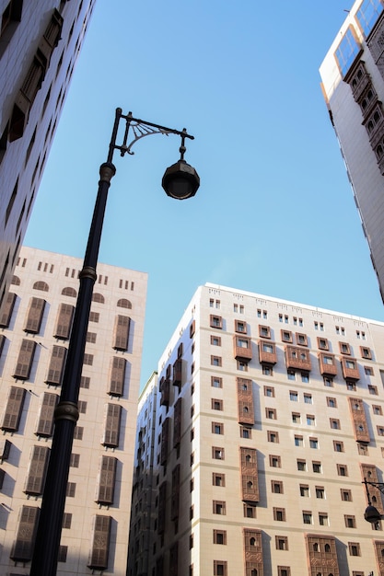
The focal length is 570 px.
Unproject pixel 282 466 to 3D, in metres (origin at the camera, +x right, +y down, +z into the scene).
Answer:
(9.15, 18.06, 57.47)

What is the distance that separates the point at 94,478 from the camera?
47500 millimetres

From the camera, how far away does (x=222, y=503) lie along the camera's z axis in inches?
2100

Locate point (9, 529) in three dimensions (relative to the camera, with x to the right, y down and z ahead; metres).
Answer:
(-13.71, 18.17, 42.62)

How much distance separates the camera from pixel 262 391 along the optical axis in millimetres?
62281

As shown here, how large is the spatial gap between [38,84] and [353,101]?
102 ft

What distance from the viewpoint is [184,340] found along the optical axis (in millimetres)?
69250

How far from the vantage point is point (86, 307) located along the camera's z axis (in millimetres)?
6645

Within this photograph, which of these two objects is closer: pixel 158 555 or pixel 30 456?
pixel 30 456

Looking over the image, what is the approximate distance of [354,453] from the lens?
61000mm

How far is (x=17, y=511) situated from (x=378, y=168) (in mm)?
35973

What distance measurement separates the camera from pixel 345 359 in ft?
222

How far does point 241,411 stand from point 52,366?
2036 cm

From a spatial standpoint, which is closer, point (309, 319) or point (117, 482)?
point (117, 482)

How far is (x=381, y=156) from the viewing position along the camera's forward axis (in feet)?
113

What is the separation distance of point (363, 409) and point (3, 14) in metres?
62.6

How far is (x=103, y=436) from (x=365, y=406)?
3170cm

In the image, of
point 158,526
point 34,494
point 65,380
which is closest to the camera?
point 65,380

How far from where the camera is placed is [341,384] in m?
66.1

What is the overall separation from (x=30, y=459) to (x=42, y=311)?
1472 centimetres

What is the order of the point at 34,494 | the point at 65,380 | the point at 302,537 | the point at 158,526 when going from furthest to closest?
the point at 158,526, the point at 302,537, the point at 34,494, the point at 65,380

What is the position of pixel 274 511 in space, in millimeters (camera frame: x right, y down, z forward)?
(7939, 21390, 54312)

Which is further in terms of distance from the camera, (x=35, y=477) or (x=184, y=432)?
(x=184, y=432)
